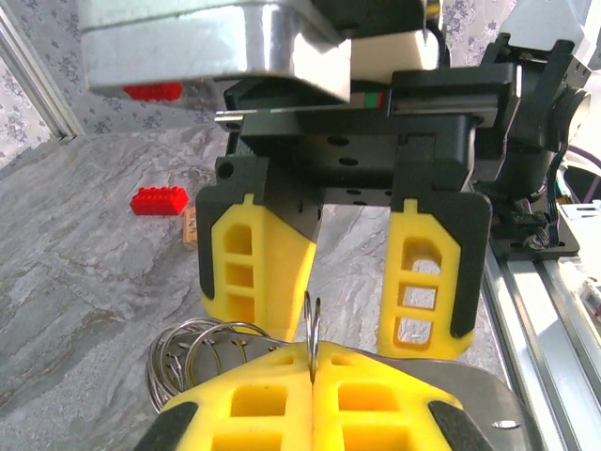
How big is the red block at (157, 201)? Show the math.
Physical size ~ 6.9 cm
Opposite edges: (130, 201), (187, 201)
Size in pixels = 187 - 130 = 57 px
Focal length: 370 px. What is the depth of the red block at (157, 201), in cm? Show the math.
Distance from the camera = focal length * physical size / size in pixels = 370 * 6.9 / 57 = 44.8 cm
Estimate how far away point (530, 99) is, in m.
0.286
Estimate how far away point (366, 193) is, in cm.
14.6
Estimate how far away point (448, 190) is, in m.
0.099
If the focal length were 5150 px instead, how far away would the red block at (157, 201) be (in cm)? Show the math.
Distance from the camera = focal length * physical size / size in pixels = 5150 * 6.9 / 57 = 623.4 cm
